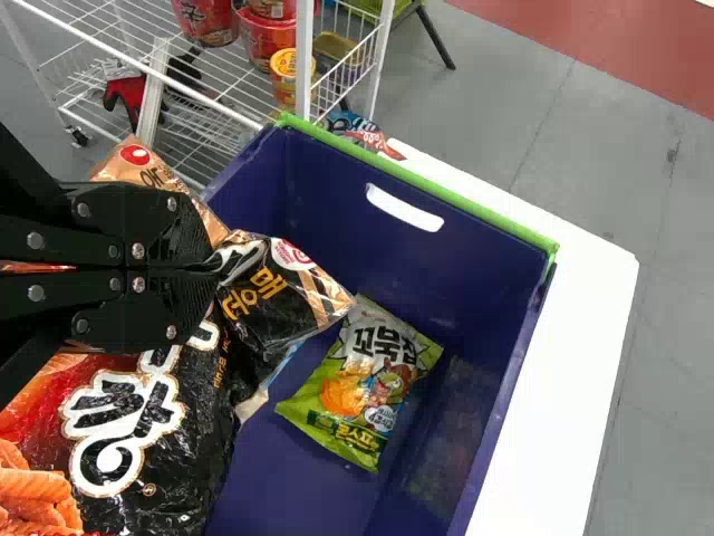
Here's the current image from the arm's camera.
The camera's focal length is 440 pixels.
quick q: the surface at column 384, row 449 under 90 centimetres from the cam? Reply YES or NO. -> YES
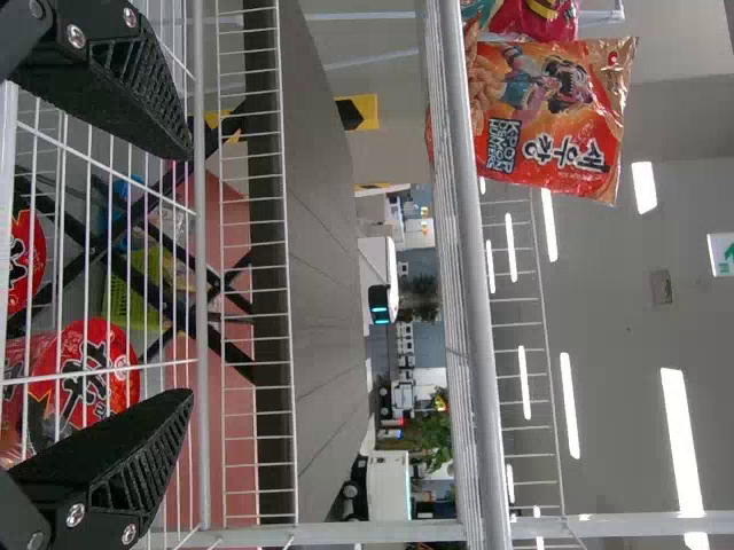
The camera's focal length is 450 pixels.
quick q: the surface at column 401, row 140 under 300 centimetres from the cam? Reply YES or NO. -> YES
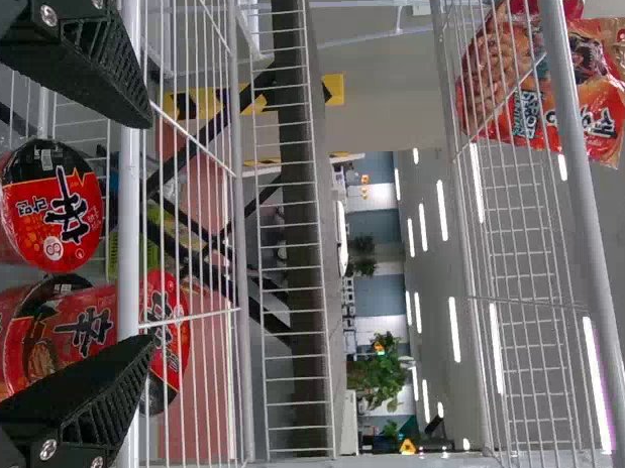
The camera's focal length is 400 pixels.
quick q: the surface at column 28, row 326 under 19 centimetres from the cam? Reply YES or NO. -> NO
